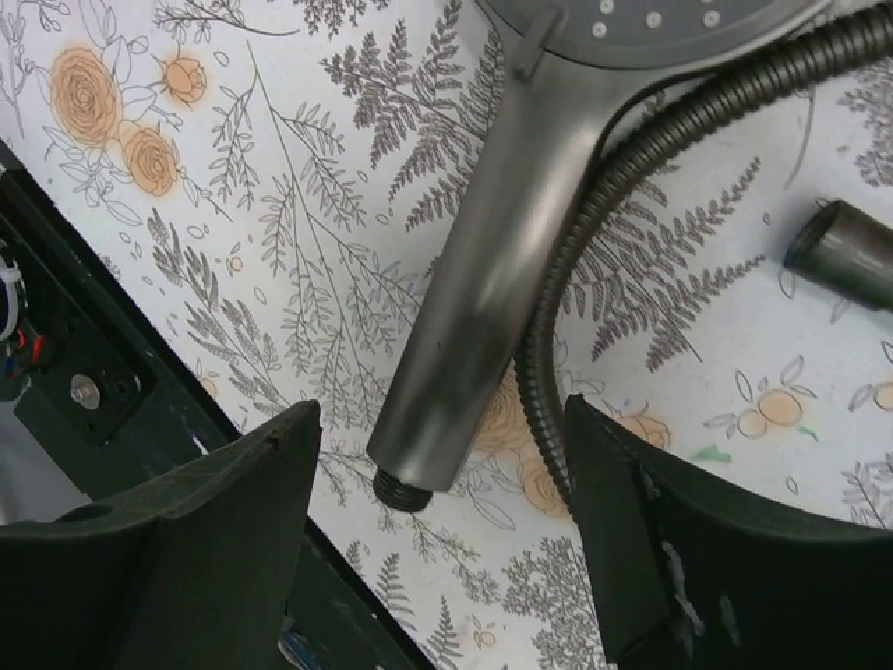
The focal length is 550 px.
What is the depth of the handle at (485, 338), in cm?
15.7
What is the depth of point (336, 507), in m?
0.255
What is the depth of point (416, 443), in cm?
16.6
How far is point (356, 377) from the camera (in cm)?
22.8
